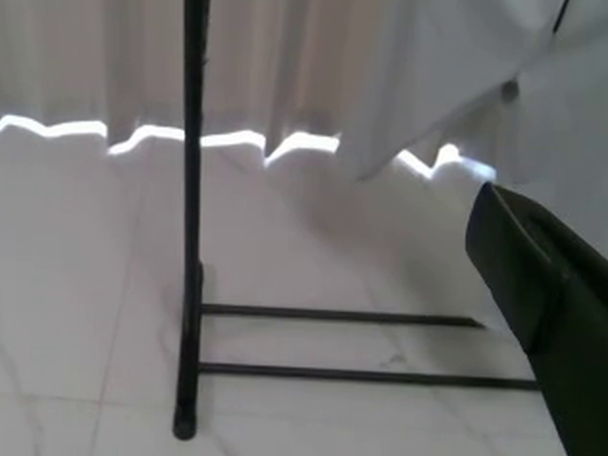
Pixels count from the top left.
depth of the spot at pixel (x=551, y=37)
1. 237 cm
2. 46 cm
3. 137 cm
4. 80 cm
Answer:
4
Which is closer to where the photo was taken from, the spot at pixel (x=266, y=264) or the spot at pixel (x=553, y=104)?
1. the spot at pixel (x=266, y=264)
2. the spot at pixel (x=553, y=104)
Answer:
2
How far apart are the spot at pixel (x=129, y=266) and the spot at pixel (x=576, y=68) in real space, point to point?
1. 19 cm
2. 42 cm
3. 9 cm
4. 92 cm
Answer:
4
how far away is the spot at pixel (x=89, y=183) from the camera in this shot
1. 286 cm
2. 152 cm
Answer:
2
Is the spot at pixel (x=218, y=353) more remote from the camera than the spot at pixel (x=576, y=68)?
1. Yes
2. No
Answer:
1
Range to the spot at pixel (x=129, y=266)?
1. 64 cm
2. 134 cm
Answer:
2
